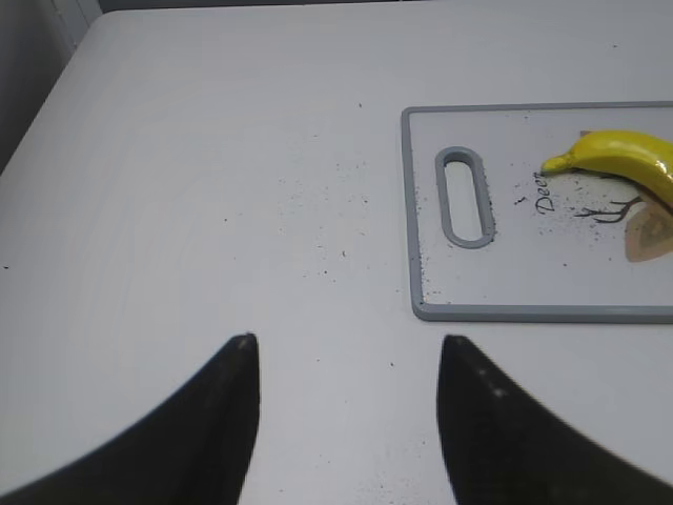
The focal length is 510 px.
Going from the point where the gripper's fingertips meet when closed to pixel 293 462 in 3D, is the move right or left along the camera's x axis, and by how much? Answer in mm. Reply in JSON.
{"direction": "left", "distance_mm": 30}

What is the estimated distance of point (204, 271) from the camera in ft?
1.319

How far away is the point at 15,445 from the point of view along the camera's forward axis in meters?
0.327

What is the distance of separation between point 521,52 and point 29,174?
1.653 feet

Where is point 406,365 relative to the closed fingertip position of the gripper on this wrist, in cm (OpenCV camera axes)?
(4.3, 5.5, 22.8)

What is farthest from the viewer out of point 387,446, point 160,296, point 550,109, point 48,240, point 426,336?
point 550,109

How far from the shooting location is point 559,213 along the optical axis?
41.3cm

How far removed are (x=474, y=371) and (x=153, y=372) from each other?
0.304 meters

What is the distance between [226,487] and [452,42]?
1.846ft

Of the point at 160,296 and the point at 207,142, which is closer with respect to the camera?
the point at 160,296

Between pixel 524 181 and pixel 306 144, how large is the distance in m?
0.197

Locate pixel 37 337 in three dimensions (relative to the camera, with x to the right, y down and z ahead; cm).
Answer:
(-21.7, 7.3, 37.4)

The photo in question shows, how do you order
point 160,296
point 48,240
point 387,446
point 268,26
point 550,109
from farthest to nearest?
point 268,26 > point 550,109 > point 48,240 > point 160,296 > point 387,446

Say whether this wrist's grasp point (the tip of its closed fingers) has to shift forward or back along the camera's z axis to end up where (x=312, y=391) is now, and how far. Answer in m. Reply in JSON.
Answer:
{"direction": "forward", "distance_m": 0.220}

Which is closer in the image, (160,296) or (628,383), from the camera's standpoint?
(628,383)

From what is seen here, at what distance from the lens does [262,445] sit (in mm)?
321

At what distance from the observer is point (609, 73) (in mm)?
524

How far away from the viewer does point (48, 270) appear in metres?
0.410

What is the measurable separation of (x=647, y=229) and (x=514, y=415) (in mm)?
378

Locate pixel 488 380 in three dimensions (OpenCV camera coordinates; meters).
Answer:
(0.027, 0.026, 0.095)

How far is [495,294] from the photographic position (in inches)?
14.63

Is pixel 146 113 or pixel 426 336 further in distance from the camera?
pixel 146 113

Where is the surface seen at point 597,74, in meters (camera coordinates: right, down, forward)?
(0.260, -0.163, 0.524)

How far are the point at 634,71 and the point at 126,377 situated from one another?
1.777 feet

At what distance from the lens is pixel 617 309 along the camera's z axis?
35.9 centimetres

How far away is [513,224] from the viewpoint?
409 millimetres

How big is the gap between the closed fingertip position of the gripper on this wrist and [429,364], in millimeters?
241
